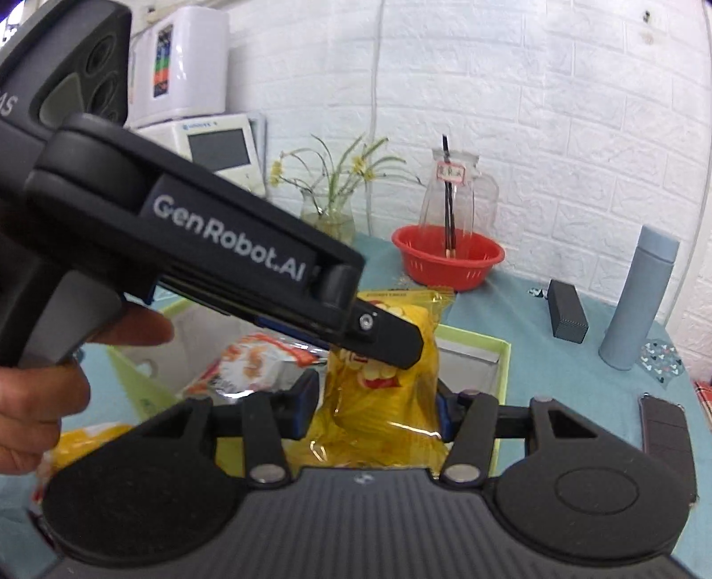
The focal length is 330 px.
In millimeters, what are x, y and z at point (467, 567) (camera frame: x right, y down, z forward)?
(14, 38, 33)

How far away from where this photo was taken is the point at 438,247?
55.1cm

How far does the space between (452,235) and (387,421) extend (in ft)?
1.490

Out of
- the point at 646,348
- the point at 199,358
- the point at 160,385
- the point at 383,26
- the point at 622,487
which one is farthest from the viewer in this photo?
the point at 383,26

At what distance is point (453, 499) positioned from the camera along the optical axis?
48mm

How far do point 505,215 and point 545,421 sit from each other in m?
0.551

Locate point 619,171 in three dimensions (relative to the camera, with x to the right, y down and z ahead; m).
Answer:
(0.431, -0.212, 0.415)

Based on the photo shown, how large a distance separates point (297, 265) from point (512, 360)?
1.153ft

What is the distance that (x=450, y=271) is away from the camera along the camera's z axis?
471 millimetres

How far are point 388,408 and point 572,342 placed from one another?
381 millimetres

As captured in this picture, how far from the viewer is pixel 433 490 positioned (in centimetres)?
5.2

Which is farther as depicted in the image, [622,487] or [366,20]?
[366,20]

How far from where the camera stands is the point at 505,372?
206 millimetres

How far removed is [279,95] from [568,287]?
28.84 inches

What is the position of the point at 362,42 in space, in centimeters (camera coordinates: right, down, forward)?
(-0.9, -50.9, 52.7)

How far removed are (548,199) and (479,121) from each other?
184 millimetres

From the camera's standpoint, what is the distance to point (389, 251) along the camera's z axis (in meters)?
0.638

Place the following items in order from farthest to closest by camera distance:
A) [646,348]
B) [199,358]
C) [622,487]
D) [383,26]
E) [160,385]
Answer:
[383,26]
[646,348]
[199,358]
[160,385]
[622,487]

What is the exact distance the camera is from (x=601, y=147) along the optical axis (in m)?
0.415

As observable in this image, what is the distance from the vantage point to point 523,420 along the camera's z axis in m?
0.084

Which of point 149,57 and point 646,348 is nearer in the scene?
point 646,348

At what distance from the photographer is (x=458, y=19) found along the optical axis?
429 millimetres

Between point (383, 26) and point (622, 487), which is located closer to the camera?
point (622, 487)
